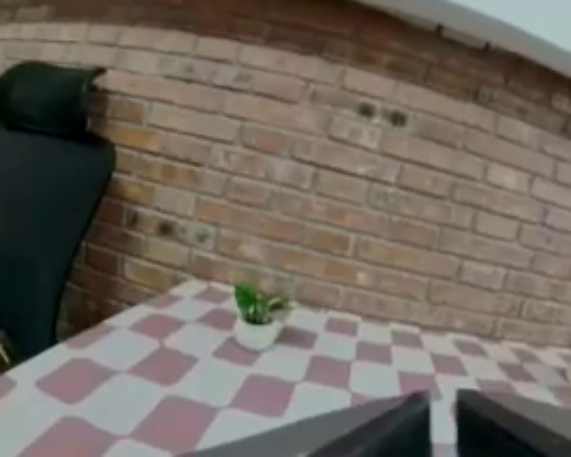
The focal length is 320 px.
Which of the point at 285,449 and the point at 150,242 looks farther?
the point at 150,242

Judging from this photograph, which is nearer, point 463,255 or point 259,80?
point 463,255

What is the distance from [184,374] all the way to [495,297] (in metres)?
0.640

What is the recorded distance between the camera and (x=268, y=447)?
75mm

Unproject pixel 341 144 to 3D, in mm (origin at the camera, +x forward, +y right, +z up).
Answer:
(697, 112, 185)

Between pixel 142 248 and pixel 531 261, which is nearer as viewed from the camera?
pixel 531 261

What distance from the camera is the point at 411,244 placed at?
2.200 ft

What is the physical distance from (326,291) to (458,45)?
25.67 inches

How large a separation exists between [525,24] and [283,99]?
54.3cm

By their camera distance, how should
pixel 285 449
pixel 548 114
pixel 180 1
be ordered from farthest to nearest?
pixel 180 1
pixel 548 114
pixel 285 449

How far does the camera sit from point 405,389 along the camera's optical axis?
1.383 feet

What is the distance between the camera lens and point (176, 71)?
78.7 centimetres

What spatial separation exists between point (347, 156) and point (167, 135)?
0.427m

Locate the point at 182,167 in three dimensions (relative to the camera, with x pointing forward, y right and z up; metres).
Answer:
(0.795, -0.239, 0.136)

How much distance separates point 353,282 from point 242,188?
1.058ft

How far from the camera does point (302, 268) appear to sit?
0.736m

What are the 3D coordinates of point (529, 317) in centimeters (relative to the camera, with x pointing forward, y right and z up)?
(60.4, 56.4, -22.9)

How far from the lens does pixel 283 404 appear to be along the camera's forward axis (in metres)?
0.382

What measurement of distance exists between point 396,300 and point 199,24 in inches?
31.72

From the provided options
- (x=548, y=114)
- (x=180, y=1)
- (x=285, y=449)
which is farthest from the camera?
(x=180, y=1)

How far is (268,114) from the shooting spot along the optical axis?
2.411 ft

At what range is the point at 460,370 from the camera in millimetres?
478

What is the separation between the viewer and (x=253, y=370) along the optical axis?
45.2 cm
